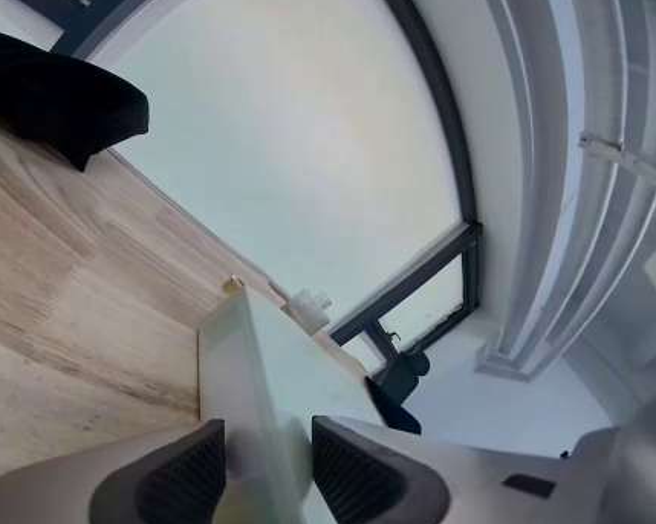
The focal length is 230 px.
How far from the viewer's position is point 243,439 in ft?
0.29

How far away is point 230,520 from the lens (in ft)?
0.20

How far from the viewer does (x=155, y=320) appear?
0.416 ft

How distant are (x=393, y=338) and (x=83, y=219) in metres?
1.75

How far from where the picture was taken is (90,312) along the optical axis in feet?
0.27

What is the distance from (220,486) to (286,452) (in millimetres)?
38

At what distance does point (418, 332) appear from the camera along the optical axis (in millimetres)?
1752

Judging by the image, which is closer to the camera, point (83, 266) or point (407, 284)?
point (83, 266)

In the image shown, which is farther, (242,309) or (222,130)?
(222,130)

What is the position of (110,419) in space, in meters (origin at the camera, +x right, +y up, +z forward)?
(-0.090, -0.066, 0.055)

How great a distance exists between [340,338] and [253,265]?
3.004 ft

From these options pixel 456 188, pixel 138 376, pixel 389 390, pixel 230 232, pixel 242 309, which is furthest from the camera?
pixel 389 390

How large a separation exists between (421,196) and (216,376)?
1206 mm

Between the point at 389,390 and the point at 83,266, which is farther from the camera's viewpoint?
the point at 389,390

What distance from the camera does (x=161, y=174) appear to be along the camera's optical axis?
60.7 cm

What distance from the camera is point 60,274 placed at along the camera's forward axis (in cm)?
7.6

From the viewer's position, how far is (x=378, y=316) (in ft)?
4.36

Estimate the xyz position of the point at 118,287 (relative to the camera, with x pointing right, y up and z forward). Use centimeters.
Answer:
(-13.8, -1.2, 11.4)

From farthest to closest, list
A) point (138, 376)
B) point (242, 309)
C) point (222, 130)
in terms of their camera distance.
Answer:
point (222, 130), point (242, 309), point (138, 376)

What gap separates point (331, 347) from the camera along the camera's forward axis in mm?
641

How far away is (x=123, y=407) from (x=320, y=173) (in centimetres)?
89.4

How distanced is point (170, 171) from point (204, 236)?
45.9 cm

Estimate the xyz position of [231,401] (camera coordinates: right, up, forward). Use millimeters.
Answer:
(-50, -76, 103)
